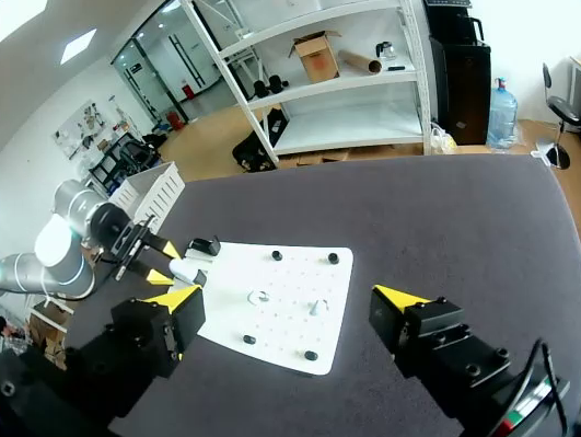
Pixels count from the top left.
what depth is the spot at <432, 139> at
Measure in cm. 117.1 centimetres
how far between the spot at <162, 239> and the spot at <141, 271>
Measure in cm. 6.5 centimetres
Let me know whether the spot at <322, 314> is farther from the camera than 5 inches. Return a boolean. true
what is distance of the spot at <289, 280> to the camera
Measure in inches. 11.5 inches
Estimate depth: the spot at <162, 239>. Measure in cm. 33.8 centimetres
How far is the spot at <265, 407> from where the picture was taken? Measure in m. 0.200 metres
